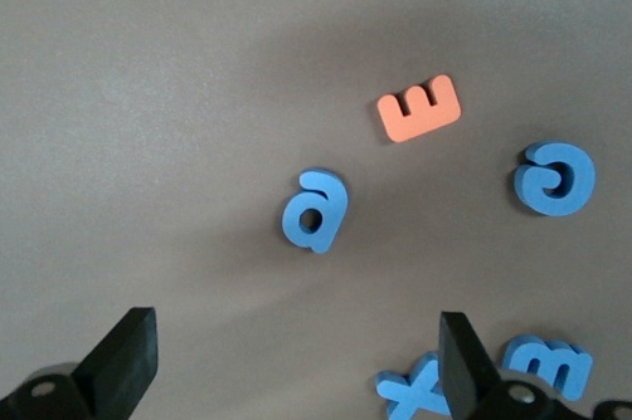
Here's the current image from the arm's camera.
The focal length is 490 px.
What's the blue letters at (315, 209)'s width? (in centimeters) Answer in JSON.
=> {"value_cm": 2.4}
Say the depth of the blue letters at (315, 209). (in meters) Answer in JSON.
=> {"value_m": 0.214}
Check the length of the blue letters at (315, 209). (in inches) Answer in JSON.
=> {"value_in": 1.3}
